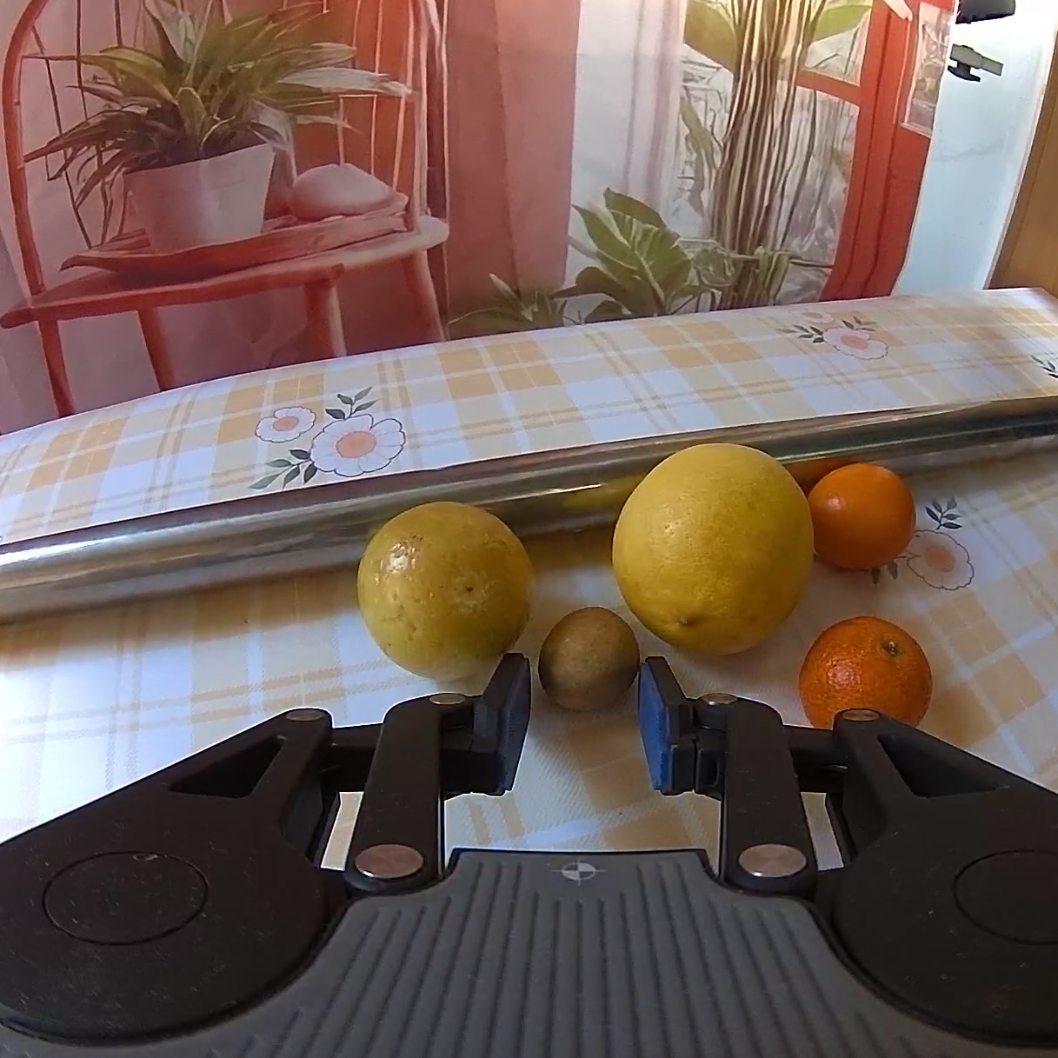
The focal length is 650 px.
Question: Would tapping the lemon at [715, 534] from the right move it closer to the middle of the image?
Answer: yes

Question: Suppose you set the lemon and the kiwi one over the other. Which one could fully conceal the other beneath it, the lemon or the kiwi?
Answer: the lemon

Question: Which way should I push the kiwi to get it farther from the tangerine at [864, 663]: left or right, from the camera's view?
Answer: left

Question: If you reflected this image in a mirror held along its bottom edge, would the reflection show the kiwi to the left or right of the tangerine at [864, 663]?
Answer: left

